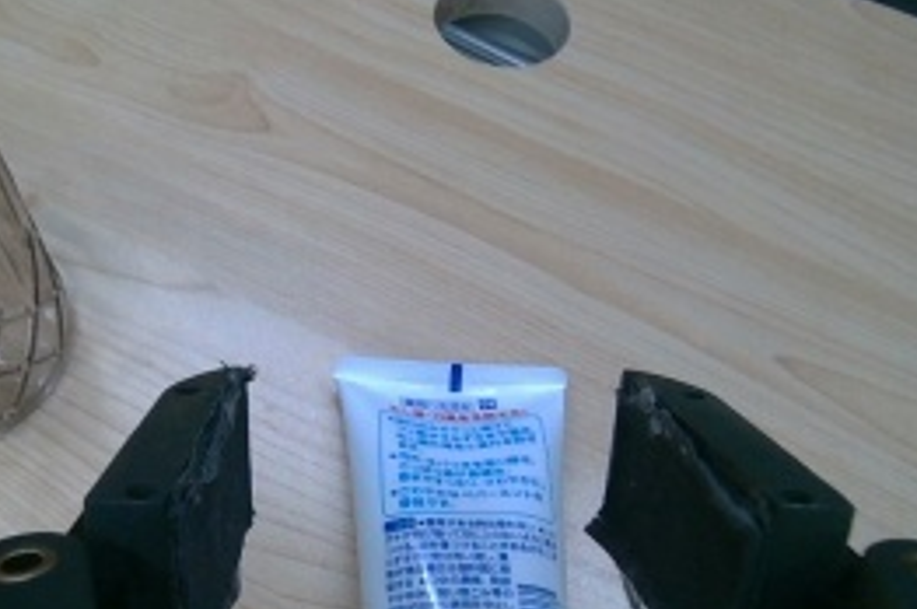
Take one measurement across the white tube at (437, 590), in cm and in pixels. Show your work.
True size ≈ 4.3 cm
Endpoints: (363, 593), (562, 585)
Apparent size = √((562 − 363)² + (593 − 585)²) = 199 px
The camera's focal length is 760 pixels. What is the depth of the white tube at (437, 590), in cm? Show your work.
Depth = focal length × true size / apparent size = 760 × 4.3 / 199 = 16.4 cm
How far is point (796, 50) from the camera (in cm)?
27.6
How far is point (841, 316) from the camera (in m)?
0.23
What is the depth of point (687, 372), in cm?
21.6
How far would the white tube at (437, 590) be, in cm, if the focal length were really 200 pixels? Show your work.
Depth = focal length × true size / apparent size = 200 × 4.3 / 199 = 4.3 cm
